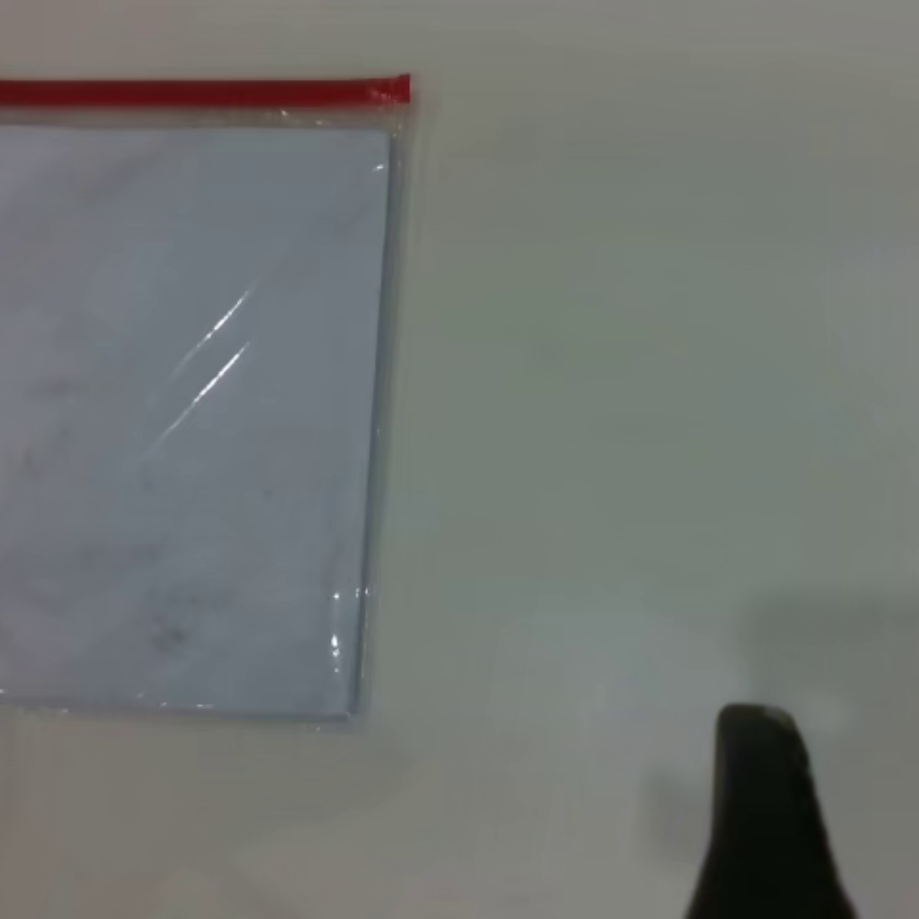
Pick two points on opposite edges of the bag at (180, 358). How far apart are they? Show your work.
Physical size ≈ 23.3 cm
Edge pixels: (180, 85), (180, 711)
Apparent size = 711 − 85 = 626 px
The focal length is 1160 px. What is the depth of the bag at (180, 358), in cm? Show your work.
Depth = focal length × physical size / apparent size = 1160 × 23.3 / 626 = 43.2 cm
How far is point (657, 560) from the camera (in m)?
0.403
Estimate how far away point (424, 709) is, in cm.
40.0
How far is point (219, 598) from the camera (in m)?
0.412
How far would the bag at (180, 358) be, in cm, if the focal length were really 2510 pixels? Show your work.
Depth = focal length × physical size / apparent size = 2510 × 23.3 / 626 = 93.4 cm
